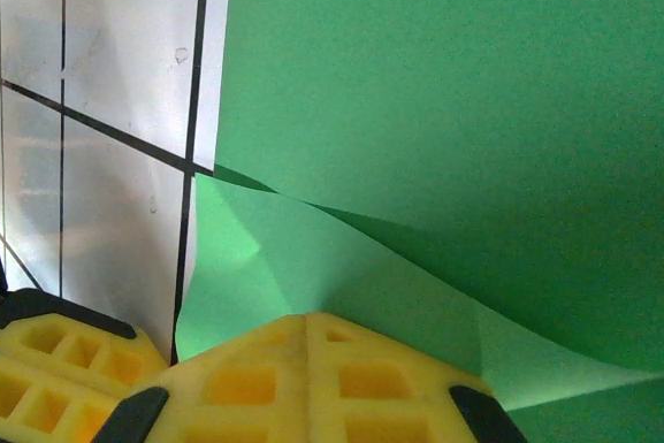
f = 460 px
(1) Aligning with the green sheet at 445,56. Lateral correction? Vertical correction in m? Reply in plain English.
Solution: To line the gripper up with the green sheet at 445,56, it should move 0.022 metres right and 0.056 metres up.
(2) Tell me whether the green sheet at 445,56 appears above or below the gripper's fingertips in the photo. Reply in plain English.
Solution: The green sheet at 445,56 appears above the gripper's fingertips in the photo.
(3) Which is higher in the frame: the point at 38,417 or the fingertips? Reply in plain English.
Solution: The fingertips are higher in the frame.
